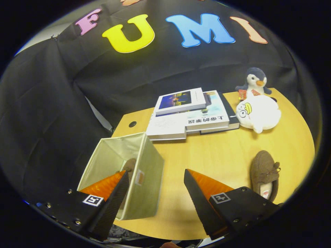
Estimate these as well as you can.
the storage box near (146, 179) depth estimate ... 25.4 centimetres
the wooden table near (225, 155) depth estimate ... 33.8 centimetres
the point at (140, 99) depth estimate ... 79.7 centimetres
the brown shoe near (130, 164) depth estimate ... 41.5 centimetres
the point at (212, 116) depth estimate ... 40.3 centimetres
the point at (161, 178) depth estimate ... 35.4 centimetres
